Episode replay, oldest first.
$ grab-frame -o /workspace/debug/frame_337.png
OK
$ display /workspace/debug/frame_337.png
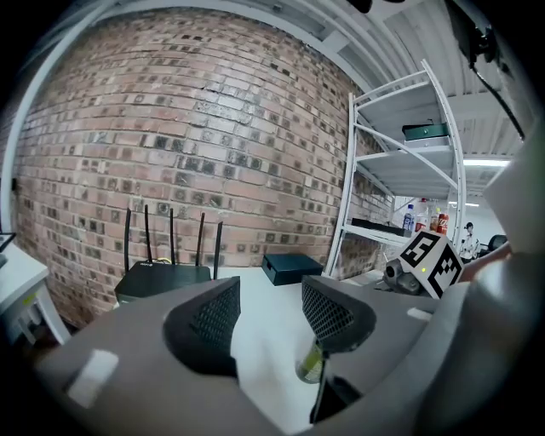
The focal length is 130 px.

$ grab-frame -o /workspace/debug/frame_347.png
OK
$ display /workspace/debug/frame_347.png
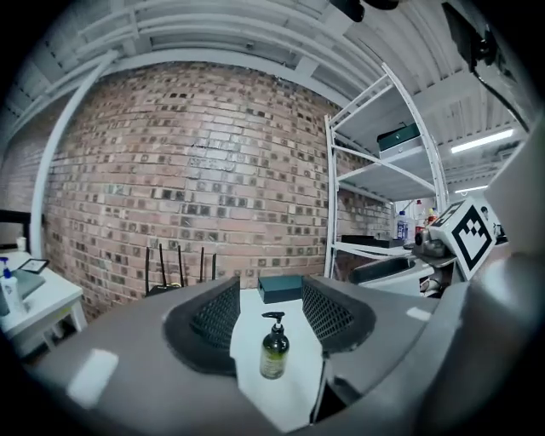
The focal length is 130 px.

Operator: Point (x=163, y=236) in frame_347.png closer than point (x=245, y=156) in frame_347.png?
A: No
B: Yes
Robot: B
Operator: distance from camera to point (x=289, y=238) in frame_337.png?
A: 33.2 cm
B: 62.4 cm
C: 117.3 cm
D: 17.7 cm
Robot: B
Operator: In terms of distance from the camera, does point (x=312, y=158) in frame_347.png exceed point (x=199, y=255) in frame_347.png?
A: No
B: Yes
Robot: B
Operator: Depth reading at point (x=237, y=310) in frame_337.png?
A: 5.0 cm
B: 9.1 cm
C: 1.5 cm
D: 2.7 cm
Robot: B
